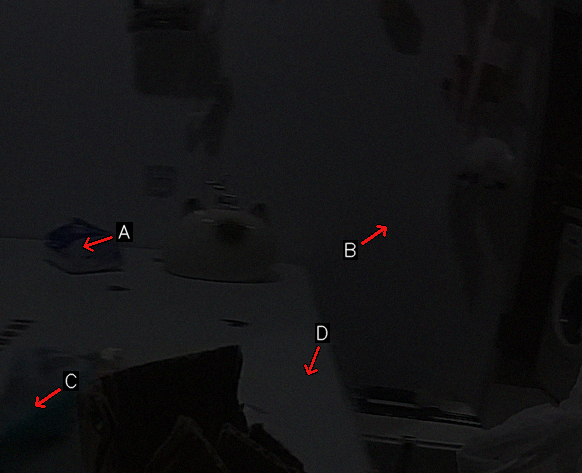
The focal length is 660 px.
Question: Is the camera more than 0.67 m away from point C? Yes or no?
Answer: No.

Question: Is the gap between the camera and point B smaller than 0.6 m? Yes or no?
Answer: No.

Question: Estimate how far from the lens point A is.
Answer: About 0.947 m.

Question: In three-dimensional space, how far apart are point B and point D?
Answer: About 0.602 m apart.

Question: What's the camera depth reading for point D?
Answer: That's 0.648 m.

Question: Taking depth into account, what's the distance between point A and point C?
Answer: It comes to 0.576 m.

